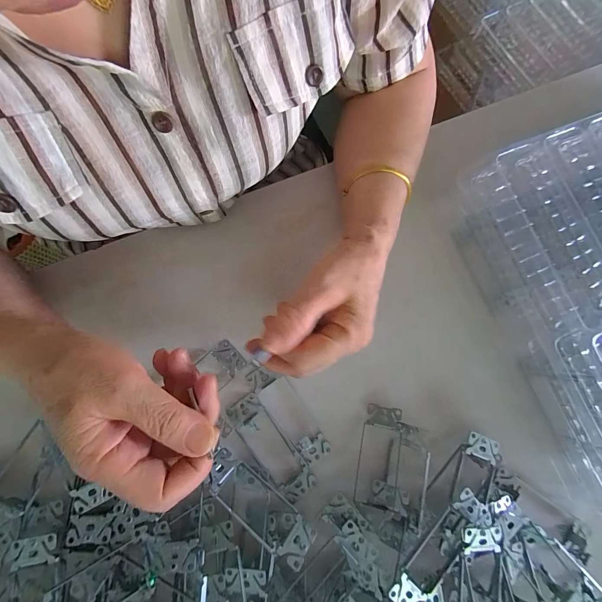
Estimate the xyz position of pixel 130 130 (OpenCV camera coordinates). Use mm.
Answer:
(-111, -111, 200)

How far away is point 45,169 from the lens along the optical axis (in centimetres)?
18.8

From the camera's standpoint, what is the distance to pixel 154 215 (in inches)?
9.41

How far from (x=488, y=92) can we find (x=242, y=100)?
0.655 m

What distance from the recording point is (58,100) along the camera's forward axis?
0.578ft

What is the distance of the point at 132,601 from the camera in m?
0.241

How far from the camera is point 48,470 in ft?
0.882

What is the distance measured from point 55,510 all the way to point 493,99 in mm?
895

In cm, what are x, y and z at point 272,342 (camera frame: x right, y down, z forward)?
(-2.1, 3.0, 22.1)

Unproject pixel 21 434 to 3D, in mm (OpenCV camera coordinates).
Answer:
(-248, 118, 273)

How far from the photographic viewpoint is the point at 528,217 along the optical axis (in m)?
0.294

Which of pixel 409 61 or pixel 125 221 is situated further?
pixel 409 61

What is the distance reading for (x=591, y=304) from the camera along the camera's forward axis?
27.9 centimetres

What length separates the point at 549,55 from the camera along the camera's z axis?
510 millimetres

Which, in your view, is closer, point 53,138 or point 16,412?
point 53,138

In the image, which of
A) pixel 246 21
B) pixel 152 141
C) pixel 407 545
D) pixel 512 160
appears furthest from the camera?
pixel 512 160

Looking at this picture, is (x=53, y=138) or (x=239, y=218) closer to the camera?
(x=53, y=138)

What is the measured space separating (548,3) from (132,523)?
926 millimetres

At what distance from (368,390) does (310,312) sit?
0.452 feet

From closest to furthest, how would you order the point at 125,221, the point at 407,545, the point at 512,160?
the point at 125,221, the point at 407,545, the point at 512,160

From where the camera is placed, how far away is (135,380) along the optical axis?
18.5 centimetres

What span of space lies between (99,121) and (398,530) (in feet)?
1.283

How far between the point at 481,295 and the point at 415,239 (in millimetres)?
94
